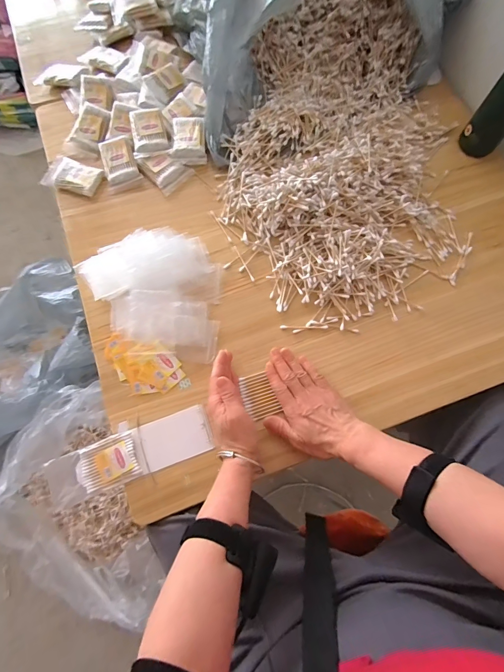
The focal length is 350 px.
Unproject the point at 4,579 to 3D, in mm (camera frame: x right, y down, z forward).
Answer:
(-644, 633, 899)

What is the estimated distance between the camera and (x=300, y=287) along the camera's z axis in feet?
1.707

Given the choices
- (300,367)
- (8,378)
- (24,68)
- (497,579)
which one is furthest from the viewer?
(8,378)

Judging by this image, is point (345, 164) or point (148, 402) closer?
point (148, 402)

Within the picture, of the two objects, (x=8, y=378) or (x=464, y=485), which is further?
(x=8, y=378)

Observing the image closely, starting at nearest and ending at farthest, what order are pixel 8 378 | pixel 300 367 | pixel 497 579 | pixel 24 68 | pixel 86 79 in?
pixel 497 579, pixel 300 367, pixel 86 79, pixel 24 68, pixel 8 378

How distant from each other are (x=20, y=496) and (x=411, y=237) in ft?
3.170

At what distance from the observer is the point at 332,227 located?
0.524 metres

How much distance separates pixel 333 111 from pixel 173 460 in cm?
64.0

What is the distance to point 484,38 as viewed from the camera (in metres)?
0.555

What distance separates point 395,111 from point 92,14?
2.059 feet

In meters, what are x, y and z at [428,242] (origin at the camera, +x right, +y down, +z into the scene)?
(0.274, -0.145, 0.538)

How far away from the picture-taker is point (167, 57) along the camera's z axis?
645 millimetres

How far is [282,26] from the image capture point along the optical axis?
0.616 metres

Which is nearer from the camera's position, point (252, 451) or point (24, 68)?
point (252, 451)

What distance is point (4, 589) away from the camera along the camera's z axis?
0.896m

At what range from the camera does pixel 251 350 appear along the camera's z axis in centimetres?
50.0

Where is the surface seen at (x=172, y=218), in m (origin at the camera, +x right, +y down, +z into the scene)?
(-0.134, -0.198, 0.582)

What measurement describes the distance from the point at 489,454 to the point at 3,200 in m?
1.525

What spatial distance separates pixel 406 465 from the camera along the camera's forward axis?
14.32 inches

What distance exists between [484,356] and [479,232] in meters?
0.193

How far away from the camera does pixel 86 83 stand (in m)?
0.618

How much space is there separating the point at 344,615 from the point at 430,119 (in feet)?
2.408
